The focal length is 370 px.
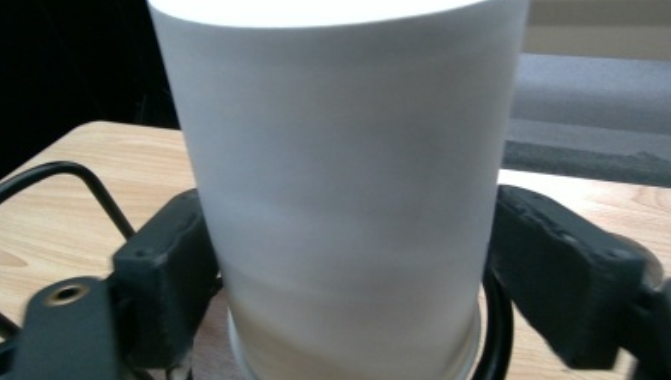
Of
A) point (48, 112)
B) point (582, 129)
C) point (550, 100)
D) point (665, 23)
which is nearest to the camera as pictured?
point (48, 112)

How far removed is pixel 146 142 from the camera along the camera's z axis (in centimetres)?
40.7

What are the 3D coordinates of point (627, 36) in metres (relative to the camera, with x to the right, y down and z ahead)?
(0.882, -0.464, 1.136)

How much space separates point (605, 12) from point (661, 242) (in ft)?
3.831

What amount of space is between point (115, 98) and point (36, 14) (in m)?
0.307

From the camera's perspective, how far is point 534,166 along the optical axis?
1354 millimetres

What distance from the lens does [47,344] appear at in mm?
51

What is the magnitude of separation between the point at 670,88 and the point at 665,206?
1.907 meters

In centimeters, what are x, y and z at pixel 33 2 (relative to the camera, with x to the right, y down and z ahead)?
(-75.5, -46.9, 89.9)

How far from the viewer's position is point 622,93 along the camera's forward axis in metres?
1.668

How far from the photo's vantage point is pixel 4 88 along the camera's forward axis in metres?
0.868

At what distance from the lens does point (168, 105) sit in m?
1.282

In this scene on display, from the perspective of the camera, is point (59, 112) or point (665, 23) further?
point (665, 23)

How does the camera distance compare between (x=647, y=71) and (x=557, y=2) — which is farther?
(x=647, y=71)

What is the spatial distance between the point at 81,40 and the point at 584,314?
1.316m

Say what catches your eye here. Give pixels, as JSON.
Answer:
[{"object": "cup", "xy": [332, 194]}]

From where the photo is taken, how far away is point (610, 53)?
117.6 cm

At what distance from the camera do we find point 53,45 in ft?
3.159
